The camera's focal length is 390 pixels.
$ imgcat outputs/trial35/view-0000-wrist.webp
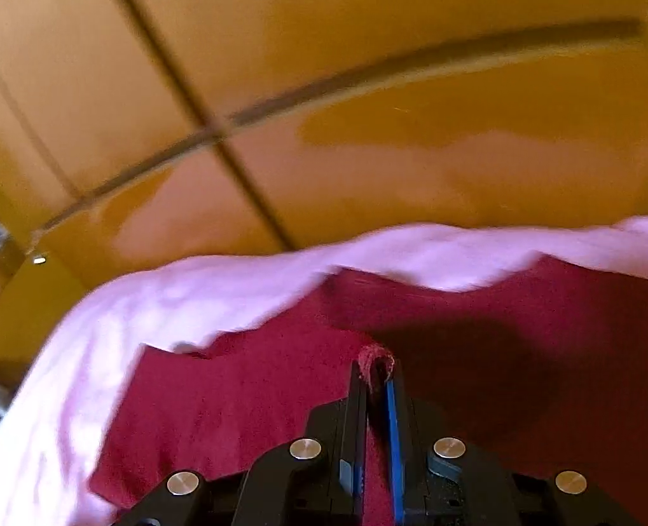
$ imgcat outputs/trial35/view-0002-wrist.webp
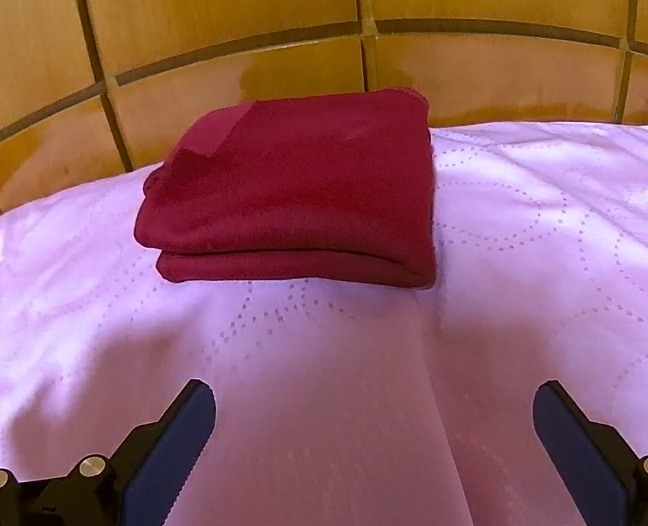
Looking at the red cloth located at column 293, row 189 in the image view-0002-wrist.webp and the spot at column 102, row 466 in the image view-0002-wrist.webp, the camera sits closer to the spot at column 102, row 466 in the image view-0002-wrist.webp.
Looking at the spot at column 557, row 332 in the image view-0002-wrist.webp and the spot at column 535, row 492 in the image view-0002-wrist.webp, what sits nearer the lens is the spot at column 535, row 492 in the image view-0002-wrist.webp.
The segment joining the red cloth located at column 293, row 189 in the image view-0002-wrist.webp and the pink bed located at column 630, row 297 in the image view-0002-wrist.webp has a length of 25 cm.
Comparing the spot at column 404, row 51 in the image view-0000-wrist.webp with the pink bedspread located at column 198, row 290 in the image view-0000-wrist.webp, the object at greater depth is the pink bedspread located at column 198, row 290 in the image view-0000-wrist.webp.
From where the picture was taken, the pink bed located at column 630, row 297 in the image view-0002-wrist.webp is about 20 cm away.
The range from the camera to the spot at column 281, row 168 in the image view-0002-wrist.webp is 30 cm.
